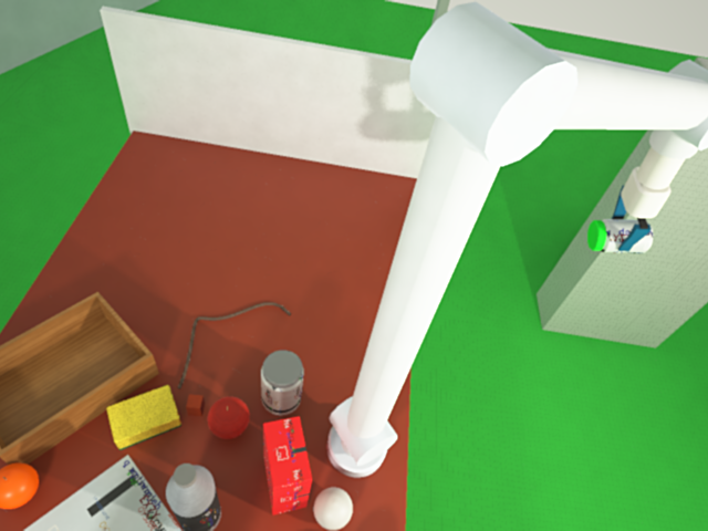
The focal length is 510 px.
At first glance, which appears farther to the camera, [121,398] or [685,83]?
[121,398]

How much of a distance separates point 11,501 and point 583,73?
0.99m

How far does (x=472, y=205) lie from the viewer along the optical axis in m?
0.45

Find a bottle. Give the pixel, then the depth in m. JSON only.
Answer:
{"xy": [194, 498], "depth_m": 0.730}

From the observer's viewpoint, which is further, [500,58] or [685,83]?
[685,83]

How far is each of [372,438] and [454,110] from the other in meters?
0.63

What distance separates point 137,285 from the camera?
1154 millimetres

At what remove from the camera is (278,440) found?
814mm

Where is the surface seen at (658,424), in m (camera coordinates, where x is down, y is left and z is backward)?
(0.676, -1.295, -2.170)

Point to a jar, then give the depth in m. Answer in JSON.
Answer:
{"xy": [615, 236], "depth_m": 0.918}

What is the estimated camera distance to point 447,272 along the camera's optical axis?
0.53 meters

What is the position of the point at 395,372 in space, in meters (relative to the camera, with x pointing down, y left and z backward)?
(0.143, -0.055, -0.682)

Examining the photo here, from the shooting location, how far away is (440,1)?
2.38m

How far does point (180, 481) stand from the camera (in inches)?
27.64

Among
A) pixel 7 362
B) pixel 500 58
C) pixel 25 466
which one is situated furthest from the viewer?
pixel 7 362

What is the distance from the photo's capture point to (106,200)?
130.8 centimetres

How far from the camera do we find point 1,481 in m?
0.81

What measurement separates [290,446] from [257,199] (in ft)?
2.48

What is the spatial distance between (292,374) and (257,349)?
0.20m
